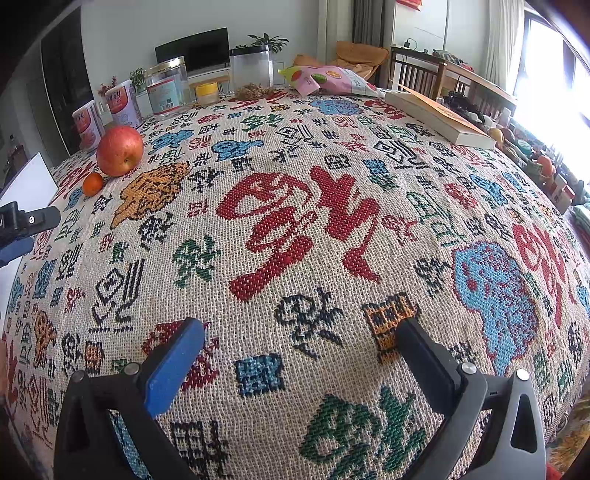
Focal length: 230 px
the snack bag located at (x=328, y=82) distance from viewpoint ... 34.1 cm
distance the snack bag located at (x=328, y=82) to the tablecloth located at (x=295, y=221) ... 36.1 cm
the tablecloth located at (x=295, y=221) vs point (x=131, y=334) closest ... point (x=131, y=334)
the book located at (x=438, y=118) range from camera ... 26.8 cm
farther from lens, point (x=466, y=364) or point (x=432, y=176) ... point (x=432, y=176)
